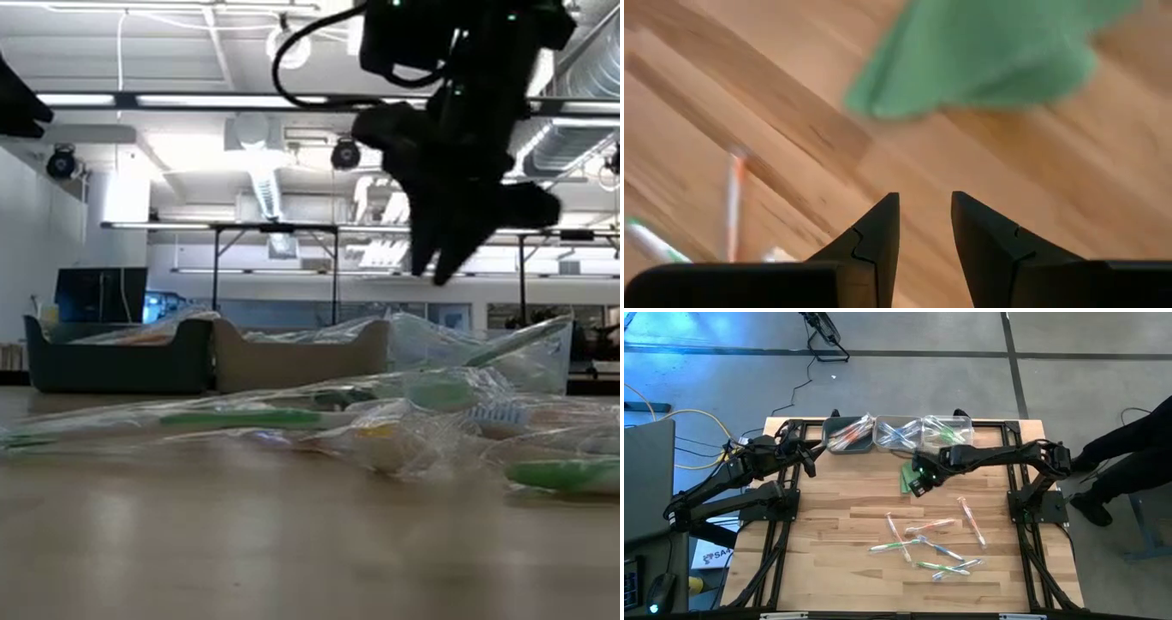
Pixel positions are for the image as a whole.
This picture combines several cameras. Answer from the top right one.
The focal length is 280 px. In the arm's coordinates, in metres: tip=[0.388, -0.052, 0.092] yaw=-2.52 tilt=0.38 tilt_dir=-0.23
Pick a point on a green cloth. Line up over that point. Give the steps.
Green cloth: at (984, 51)
Going straight down, the gripper lands at: (952, 169)
Error right in the picture: about 0.021 m
Error up in the picture: about 0.079 m
Picture right, in the arm's axes = (cos(yaw), sin(yaw)) = (cos(-2.52), sin(-2.52)) = (-0.813, -0.582)
Picture up, in the arm's axes = (-sin(yaw), cos(yaw)) = (0.582, -0.813)
Move = error right * picture right + error up * picture up = 0.021 * (-0.813, -0.582) + 0.079 * (0.582, -0.813) = (0.029, -0.076) m
New position = tip + move = (0.388, -0.052) + (0.029, -0.076) = (0.417, -0.128) m
Distance to move = sqrt(0.029^2 + (-0.076)^2) = 0.081 m
Lined up before moving (within 0.02 m)? 0.081 >= 0.02, so no
